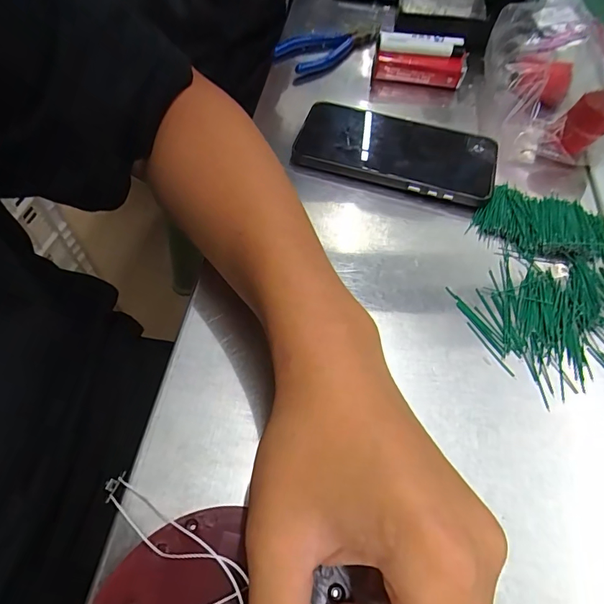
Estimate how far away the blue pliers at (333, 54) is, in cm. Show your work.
Opposite edges: (273, 53), (376, 38)
Actual size parallel to the image plane ≈ 11.0 cm
Apparent size = √((376 − 273)² + (53 − 38)²) = 104 px
Focal length ≈ 430 px
Depth = focal length × actual size ÷ apparent size = 430 × 11.0 ÷ 104 = 45.5 cm
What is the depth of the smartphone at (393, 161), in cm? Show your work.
Opposite edges: (299, 131), (494, 175)
Actual size parallel to the image plane ≈ 16.8 cm
Apparent size = √((494 − 299)² + (175 − 131)²) = 200 px
Depth = focal length × actual size ÷ apparent size = 430 × 16.8 ÷ 200 = 36.1 cm
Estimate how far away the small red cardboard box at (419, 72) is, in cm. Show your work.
Opposite edges: (372, 67), (464, 73)
Actual size parallel to the image plane ≈ 8.9 cm
Apparent size = √((464 − 372)² + (73 − 67)²) = 92 px
Depth = focal length × actual size ÷ apparent size = 430 × 8.9 ÷ 92 = 41.6 cm
